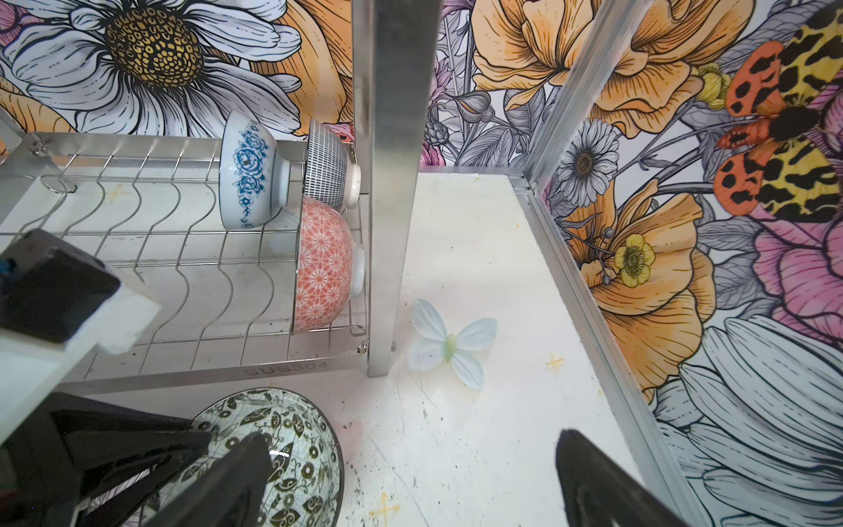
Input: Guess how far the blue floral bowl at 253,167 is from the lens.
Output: Maybe 283 mm.
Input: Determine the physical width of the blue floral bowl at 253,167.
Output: It's about 66 mm across.
